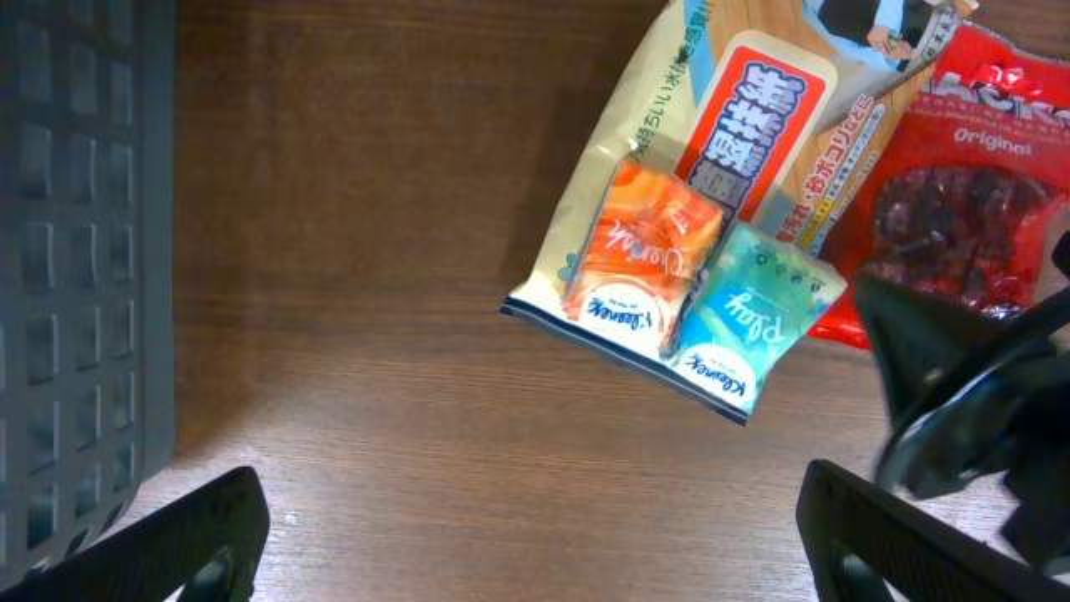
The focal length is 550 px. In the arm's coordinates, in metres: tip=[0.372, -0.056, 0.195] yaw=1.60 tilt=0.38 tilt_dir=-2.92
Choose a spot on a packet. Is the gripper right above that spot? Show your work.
Packet: at (766, 293)
Spot straight below the gripper: (562, 339)
Gap right in the picture ≈ 0.087 m
Gap up in the picture ≈ 0.026 m
Picture right, in the arm's axes = (cos(yaw), sin(yaw)) = (cos(1.60), sin(1.60)) = (-0.029, 1.000)
Picture up, in the arm's axes = (-sin(yaw), cos(yaw)) = (-1.000, -0.029)
Move = gap right × picture right + gap up × picture up = 0.087 × (-0.029, 1.000) + 0.026 × (-1.000, -0.029) = (-0.029, 0.086) m
Target = tip + move = (0.372, -0.056) + (-0.029, 0.086) = (0.343, 0.030) m
Distance to move = √((-0.029)² + 0.086²) = 0.091 m
Lined up (within 0.02 m)? 0.091 ≥ 0.02, so no
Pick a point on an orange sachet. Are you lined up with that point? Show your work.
Orange sachet: at (656, 231)
Spot straight below the gripper: (562, 339)
Gap right in the picture ≈ 0.042 m
Gap up in the picture ≈ 0.053 m
Picture right, in the arm's axes = (cos(yaw), sin(yaw)) = (cos(1.60), sin(1.60)) = (-0.029, 1.000)
Picture up, in the arm's axes = (-sin(yaw), cos(yaw)) = (-1.000, -0.029)
Move = gap right × picture right + gap up × picture up = 0.042 × (-0.029, 1.000) + 0.053 × (-1.000, -0.029) = (-0.054, 0.040) m
Target = tip + move = (0.372, -0.056) + (-0.054, 0.040) = (0.318, -0.016) m
Distance to move = √((-0.054)² + 0.040²) = 0.067 m
Lined up (within 0.02 m)? 0.067 ≥ 0.02, so no
